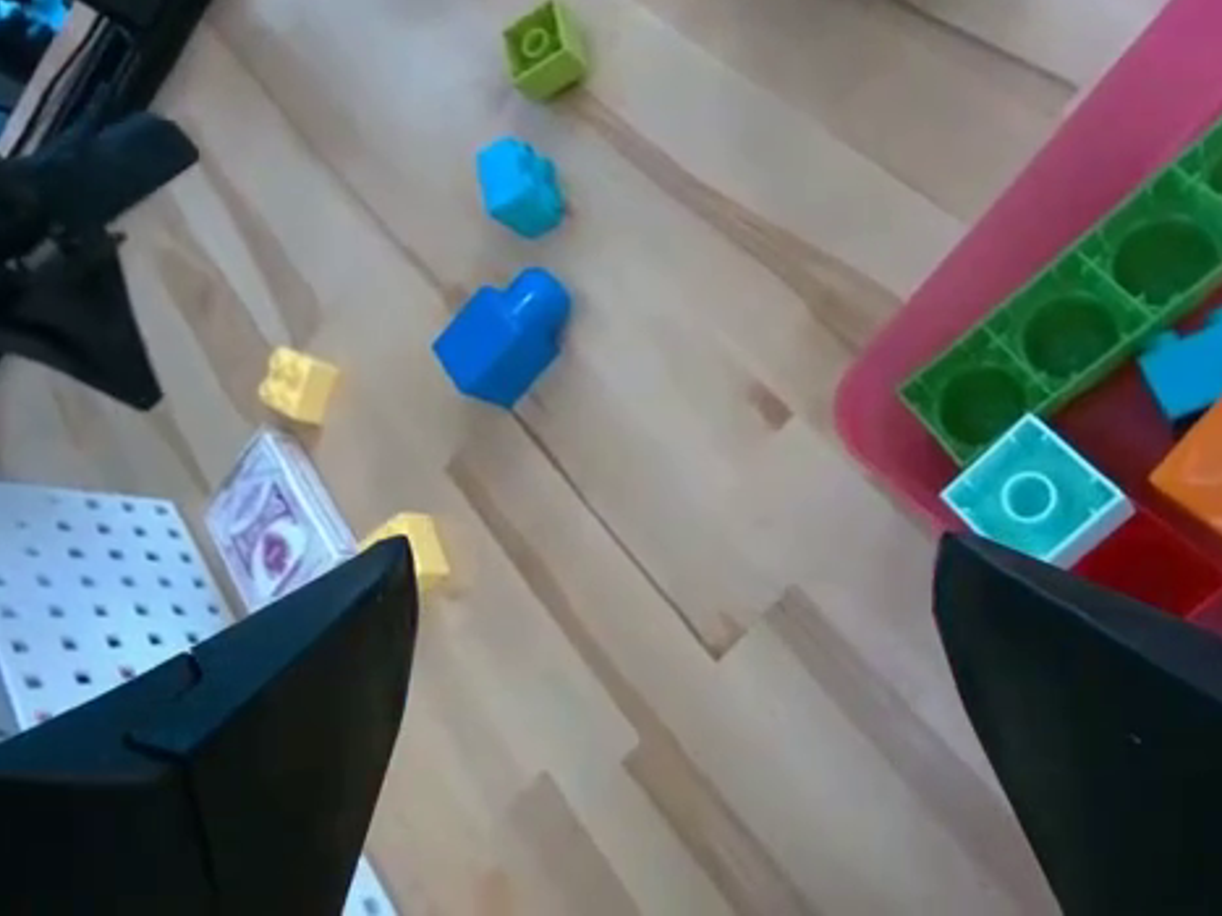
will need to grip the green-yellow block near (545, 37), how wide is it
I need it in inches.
Approximately 1.5 inches.
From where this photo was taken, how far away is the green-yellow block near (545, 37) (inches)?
Approximately 15.2 inches.
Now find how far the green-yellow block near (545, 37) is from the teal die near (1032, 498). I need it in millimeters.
Approximately 294 millimeters.
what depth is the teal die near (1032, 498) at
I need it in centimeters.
Approximately 21.8 centimeters.
